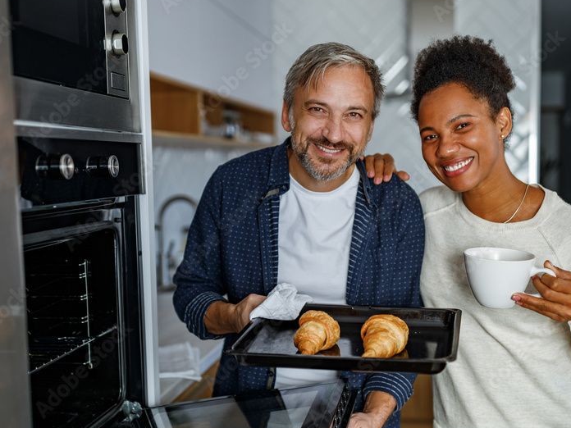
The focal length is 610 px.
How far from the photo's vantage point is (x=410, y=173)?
3.79 metres

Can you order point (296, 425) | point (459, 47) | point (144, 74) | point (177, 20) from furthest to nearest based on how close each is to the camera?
point (177, 20)
point (459, 47)
point (144, 74)
point (296, 425)

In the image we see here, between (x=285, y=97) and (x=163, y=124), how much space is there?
4.14ft

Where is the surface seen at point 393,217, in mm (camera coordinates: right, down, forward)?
(243, 9, 1373)

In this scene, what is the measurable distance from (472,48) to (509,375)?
2.31 feet

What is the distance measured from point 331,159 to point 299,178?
0.42 feet

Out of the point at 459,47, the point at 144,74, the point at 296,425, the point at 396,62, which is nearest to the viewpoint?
the point at 296,425

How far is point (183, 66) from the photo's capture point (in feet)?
8.48

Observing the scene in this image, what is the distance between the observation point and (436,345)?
1.10 metres

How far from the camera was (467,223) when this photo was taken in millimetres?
1343

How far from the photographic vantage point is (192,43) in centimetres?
267

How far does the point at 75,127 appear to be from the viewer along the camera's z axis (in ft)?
2.92

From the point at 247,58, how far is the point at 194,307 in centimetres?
243

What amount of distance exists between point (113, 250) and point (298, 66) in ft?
1.88

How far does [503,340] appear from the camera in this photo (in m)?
1.28

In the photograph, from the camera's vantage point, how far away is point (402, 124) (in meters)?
3.76

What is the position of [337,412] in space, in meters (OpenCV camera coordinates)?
(0.09, 0.33, 1.00)

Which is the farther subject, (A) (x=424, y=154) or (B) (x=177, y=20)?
(B) (x=177, y=20)

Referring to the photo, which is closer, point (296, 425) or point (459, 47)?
point (296, 425)

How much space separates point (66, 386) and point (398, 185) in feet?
2.72

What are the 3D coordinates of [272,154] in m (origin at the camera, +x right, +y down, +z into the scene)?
(-0.03, -0.14, 1.46)

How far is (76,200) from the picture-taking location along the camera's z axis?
35.4 inches

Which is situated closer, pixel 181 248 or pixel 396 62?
pixel 181 248
